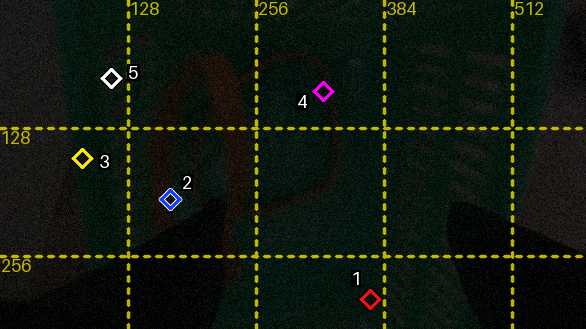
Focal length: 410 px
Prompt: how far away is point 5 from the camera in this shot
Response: roughly 91 millimetres

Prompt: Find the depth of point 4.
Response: roughly 147 millimetres

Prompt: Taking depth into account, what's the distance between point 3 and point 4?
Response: roughly 87 millimetres

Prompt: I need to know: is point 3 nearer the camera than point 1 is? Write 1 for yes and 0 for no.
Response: 1

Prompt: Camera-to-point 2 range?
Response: roughly 133 millimetres

